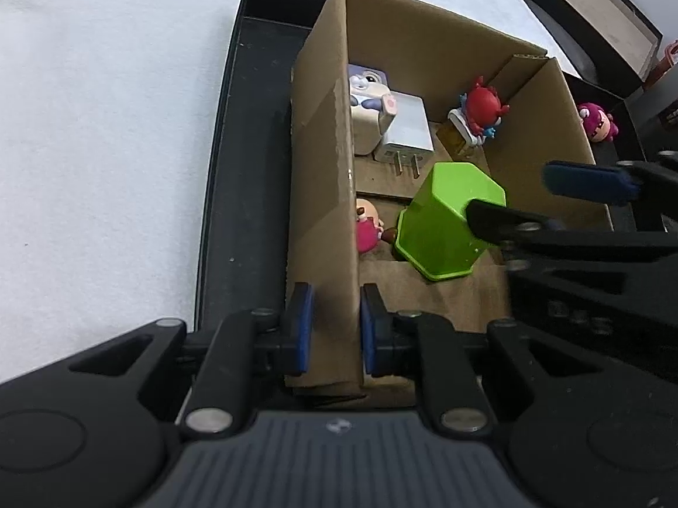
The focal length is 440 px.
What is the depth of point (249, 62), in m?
0.293
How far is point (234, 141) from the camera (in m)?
0.261
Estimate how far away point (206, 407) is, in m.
0.061
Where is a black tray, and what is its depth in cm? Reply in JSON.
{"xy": [245, 223], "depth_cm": 24.0}
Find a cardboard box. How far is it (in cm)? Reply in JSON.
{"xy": [430, 51], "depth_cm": 25.7}
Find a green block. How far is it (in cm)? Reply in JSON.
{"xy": [437, 241], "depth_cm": 22.8}
